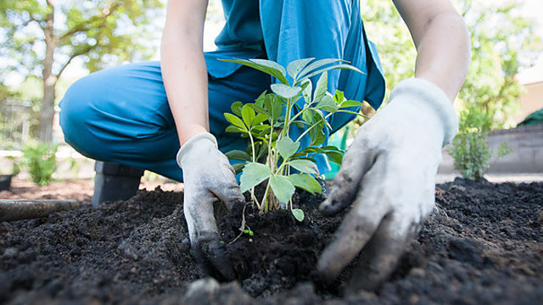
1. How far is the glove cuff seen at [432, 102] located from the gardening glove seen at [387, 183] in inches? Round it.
4 in
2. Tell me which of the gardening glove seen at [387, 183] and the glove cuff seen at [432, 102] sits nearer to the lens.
the gardening glove
